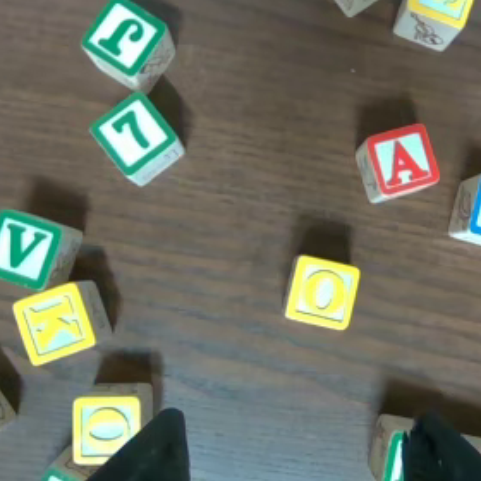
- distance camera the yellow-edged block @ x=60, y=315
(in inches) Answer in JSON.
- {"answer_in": 9.8}
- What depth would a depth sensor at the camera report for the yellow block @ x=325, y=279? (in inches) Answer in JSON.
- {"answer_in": 10.1}
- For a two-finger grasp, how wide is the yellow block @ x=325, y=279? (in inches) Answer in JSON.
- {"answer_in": 1.2}
